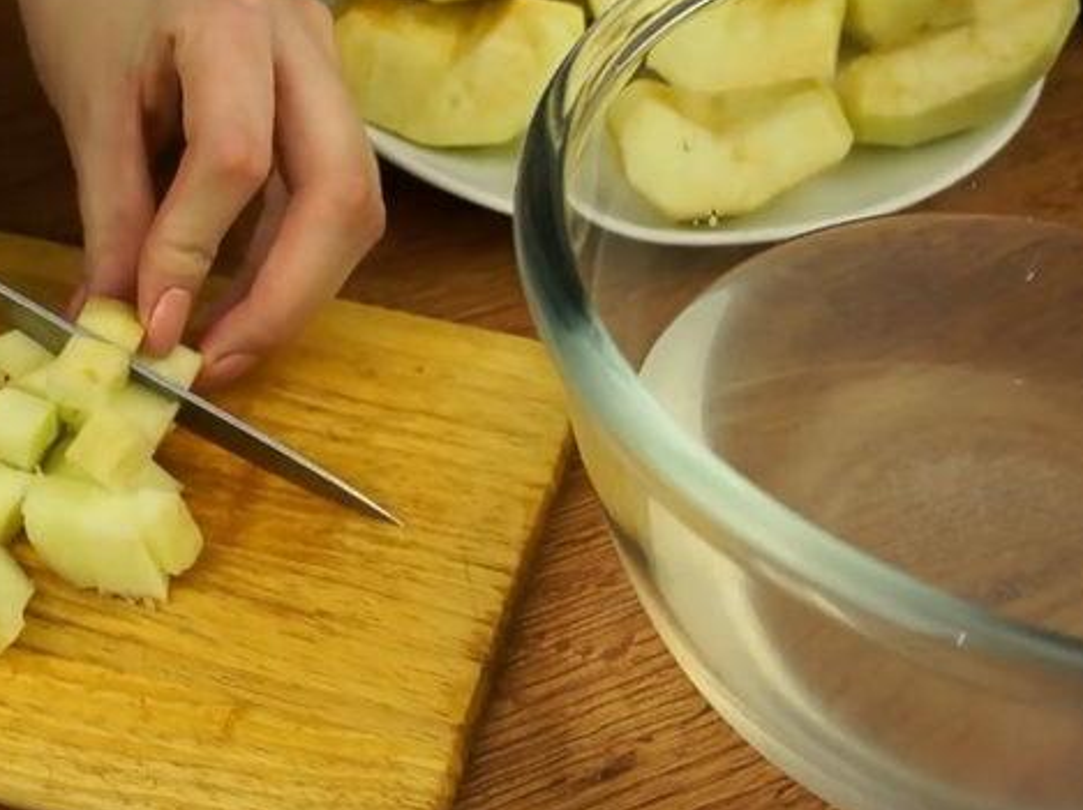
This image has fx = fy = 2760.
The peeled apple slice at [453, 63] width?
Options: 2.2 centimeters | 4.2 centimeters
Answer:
4.2 centimeters
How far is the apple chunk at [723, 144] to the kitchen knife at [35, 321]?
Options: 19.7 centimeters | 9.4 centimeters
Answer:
19.7 centimeters
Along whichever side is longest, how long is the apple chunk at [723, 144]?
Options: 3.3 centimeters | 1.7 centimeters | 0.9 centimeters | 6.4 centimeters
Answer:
6.4 centimeters
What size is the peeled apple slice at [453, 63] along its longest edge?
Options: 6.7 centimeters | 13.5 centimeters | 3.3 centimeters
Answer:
6.7 centimeters
